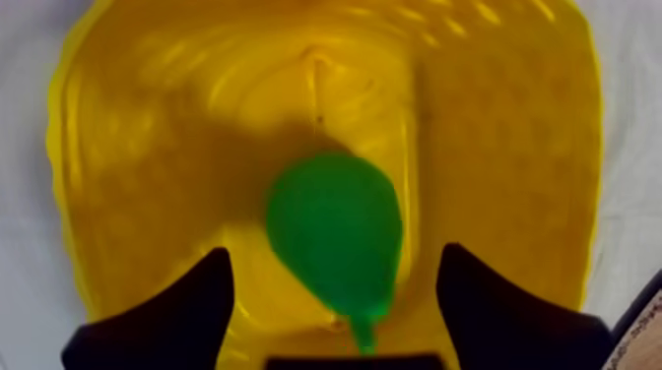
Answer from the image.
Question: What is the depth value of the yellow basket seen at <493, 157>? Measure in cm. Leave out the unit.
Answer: 17.4

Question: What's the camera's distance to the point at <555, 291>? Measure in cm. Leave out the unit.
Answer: 13.9

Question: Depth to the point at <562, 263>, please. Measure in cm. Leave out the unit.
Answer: 13.5

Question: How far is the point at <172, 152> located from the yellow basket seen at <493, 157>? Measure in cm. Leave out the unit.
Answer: 15.2

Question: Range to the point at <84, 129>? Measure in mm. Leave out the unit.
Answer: 107

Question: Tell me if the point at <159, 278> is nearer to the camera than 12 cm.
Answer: no

